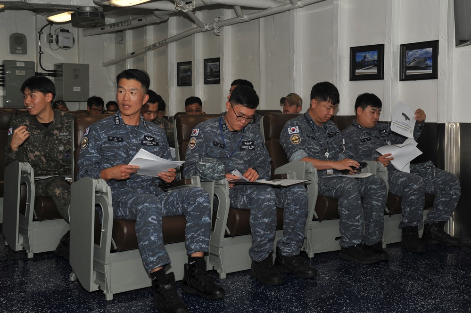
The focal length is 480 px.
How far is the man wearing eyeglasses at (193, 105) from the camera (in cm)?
609.8
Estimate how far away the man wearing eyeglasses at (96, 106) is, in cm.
691.0
